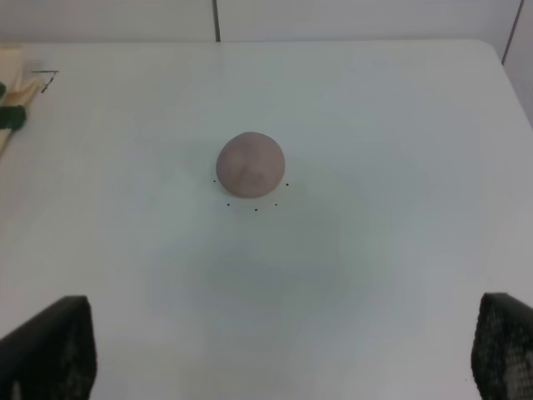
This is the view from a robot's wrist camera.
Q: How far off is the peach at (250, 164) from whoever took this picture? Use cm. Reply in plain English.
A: The estimated depth of the peach at (250, 164) from the camera is 47.0 cm.
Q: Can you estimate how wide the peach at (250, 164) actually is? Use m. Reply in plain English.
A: The breadth of the peach at (250, 164) is about 0.063 m.
